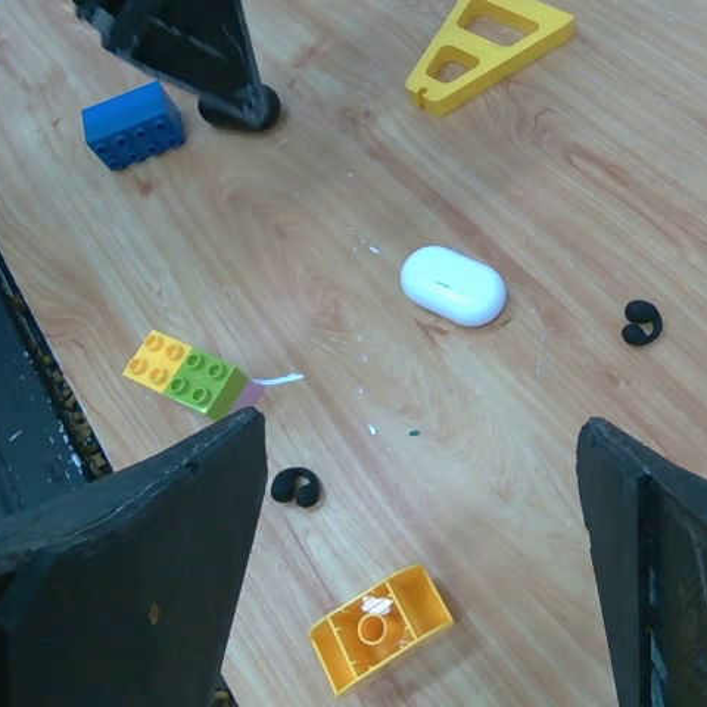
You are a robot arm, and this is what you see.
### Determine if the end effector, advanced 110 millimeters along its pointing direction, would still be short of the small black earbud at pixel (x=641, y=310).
yes

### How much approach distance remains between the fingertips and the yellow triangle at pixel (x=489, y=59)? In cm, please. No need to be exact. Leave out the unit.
38

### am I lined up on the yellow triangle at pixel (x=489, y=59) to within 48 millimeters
no

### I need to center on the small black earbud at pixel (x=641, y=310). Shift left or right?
right

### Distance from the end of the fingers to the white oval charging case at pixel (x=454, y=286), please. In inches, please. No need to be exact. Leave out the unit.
9

